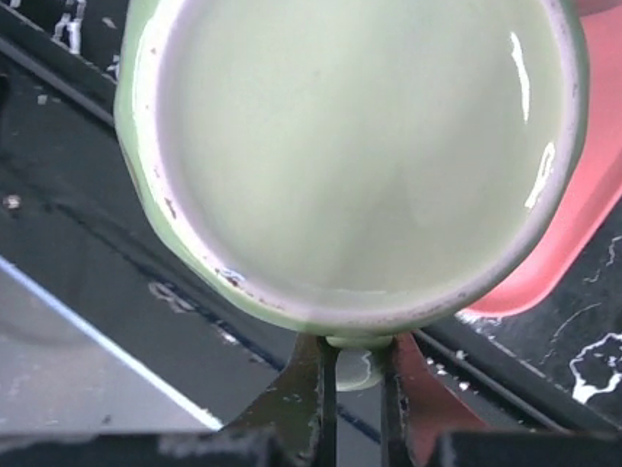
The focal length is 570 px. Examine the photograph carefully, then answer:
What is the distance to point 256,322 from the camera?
328 millimetres

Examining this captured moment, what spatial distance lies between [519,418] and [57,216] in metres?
0.296

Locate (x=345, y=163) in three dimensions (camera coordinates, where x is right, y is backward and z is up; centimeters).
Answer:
(0.6, -9.3, 1.1)

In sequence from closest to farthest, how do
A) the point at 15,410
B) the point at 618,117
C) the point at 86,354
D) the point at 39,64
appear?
1. the point at 618,117
2. the point at 39,64
3. the point at 86,354
4. the point at 15,410

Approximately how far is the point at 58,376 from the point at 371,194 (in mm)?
373

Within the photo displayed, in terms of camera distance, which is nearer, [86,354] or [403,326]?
[403,326]

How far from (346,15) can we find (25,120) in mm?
331

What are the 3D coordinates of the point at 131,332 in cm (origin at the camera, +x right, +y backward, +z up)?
(-11.1, -36.4, -6.2)

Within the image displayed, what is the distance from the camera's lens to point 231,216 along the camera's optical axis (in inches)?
3.79

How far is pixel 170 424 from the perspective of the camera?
37.3cm

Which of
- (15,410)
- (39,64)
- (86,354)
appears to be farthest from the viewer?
(15,410)

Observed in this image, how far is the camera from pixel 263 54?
8.9 centimetres

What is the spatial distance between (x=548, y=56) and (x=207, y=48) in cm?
5.3

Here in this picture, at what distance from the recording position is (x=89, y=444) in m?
0.035

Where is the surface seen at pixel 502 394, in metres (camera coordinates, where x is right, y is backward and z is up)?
(0.098, -0.282, -0.083)

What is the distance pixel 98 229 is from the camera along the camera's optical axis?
0.358 meters

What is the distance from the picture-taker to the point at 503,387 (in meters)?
0.281

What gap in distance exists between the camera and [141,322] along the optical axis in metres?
0.359

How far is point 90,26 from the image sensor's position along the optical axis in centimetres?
33.1

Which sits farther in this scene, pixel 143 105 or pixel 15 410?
pixel 15 410

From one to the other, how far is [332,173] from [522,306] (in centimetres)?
19.0

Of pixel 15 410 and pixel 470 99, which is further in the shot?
pixel 15 410

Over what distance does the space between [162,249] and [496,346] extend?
19.7 centimetres
